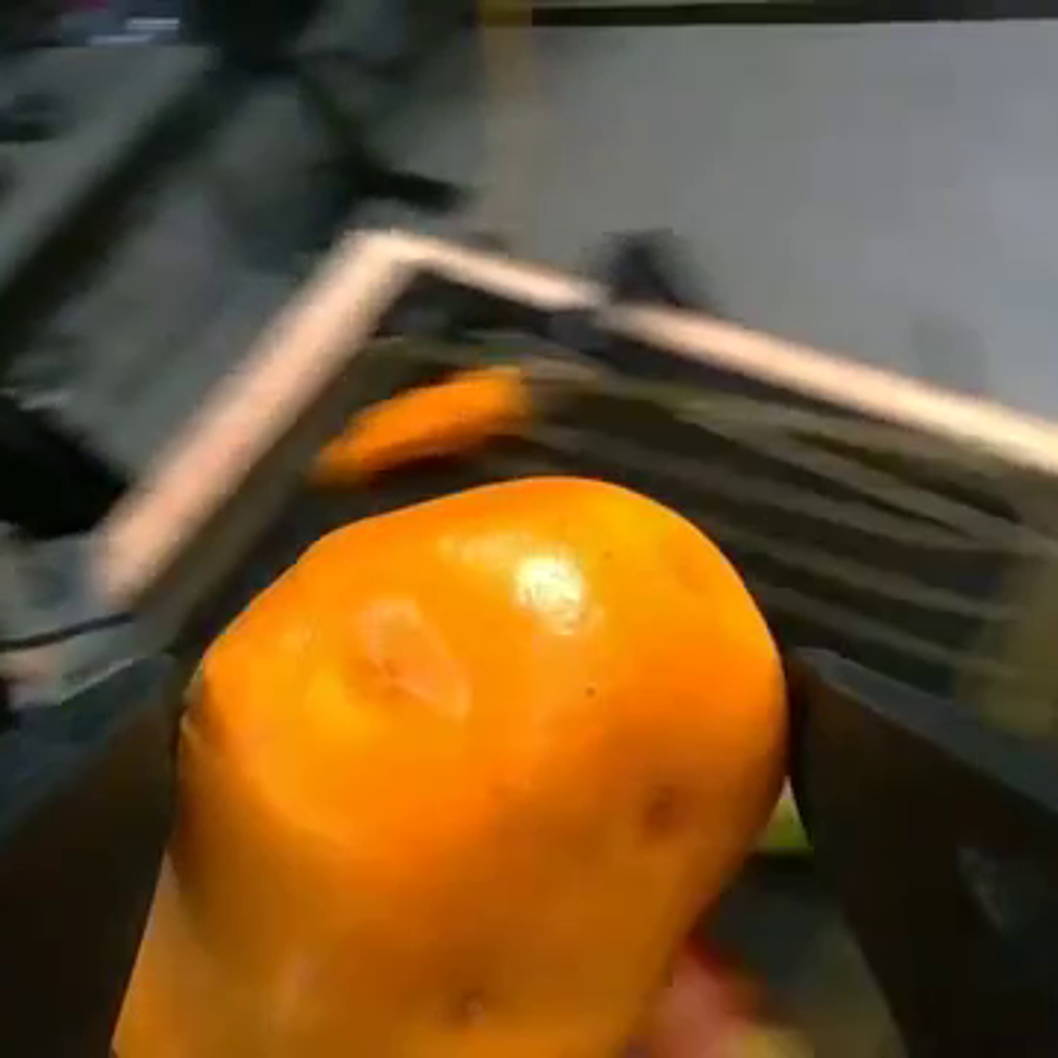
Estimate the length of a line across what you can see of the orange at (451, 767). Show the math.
Physical size: about 6.2 cm
Edges: (177, 767), (783, 767)
Apparent size = 783 - 177 = 606 px
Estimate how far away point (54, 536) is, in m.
0.88
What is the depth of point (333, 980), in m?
0.09
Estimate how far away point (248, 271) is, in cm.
277.8
